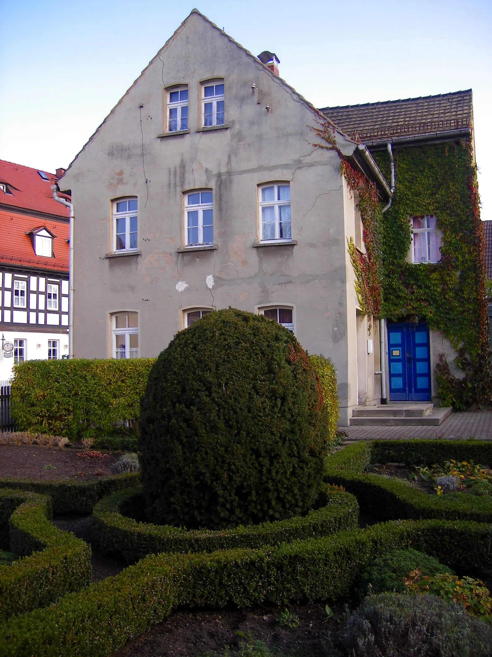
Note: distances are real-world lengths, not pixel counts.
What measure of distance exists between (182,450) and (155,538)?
688 mm

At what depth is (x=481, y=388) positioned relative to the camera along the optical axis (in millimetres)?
17812

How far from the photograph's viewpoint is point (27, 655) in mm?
2834

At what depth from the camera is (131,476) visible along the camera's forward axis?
23.7 feet

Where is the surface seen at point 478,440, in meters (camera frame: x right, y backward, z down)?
(3.74, -9.37, 1.80)

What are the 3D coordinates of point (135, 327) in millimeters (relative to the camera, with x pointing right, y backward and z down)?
(-3244, -17016, -28)

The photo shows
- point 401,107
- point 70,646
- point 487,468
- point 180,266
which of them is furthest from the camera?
point 401,107

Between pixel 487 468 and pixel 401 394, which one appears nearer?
pixel 487 468

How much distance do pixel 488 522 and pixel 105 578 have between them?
3.27 m

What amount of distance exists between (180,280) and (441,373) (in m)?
8.65

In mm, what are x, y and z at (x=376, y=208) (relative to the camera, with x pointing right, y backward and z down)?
(4115, -18359, -3777)

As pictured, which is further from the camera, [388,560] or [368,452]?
[368,452]

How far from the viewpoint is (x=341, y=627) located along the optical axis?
374 centimetres

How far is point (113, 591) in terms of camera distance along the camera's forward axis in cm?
345

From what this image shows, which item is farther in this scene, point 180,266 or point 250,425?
point 180,266

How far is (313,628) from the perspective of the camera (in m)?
3.78

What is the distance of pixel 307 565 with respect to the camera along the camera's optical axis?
4.13 meters

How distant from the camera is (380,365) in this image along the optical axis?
19.1m

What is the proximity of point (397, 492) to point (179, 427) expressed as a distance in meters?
2.54

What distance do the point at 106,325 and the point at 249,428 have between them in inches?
520

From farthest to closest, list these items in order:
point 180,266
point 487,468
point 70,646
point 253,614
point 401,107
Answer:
point 401,107
point 180,266
point 487,468
point 253,614
point 70,646

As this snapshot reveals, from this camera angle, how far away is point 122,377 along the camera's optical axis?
12.7 m

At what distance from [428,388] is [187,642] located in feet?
54.0
